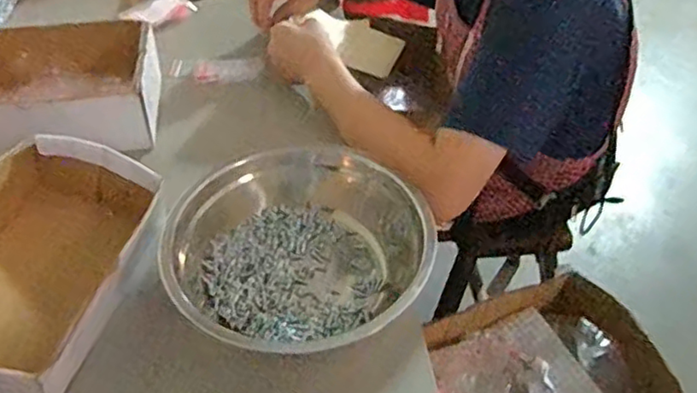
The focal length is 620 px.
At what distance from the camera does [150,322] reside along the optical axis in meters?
0.58

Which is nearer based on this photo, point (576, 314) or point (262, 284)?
point (262, 284)

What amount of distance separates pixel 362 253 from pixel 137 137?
0.34m

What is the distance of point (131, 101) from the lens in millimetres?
772

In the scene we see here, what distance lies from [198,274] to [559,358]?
702 mm

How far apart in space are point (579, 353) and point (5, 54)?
100.3 centimetres

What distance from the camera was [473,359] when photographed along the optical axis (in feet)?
3.42

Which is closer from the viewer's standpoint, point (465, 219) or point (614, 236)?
point (465, 219)

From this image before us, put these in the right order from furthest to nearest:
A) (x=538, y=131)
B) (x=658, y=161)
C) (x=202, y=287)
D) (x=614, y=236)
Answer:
(x=658, y=161) > (x=614, y=236) > (x=538, y=131) > (x=202, y=287)

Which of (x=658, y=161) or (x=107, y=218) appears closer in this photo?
(x=107, y=218)

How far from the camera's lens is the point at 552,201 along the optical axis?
1.05 metres

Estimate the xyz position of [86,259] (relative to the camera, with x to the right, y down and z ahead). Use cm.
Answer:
(-28.5, 6.8, 67.5)

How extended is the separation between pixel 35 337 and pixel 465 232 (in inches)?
27.12

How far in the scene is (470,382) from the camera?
1029 mm

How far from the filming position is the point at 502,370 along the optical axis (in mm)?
1014

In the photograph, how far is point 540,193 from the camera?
1.04m

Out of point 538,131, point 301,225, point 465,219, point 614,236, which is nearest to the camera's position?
point 301,225

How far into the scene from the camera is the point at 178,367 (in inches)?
21.79

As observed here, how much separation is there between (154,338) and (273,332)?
4.36 inches

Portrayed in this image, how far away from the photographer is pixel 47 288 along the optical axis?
0.66 metres

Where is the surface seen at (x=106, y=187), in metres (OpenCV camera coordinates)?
(-0.268, -0.010, 0.687)

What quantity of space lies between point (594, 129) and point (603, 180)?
150 mm

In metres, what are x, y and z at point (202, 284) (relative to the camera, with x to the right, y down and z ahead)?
(-0.145, 0.087, 0.612)
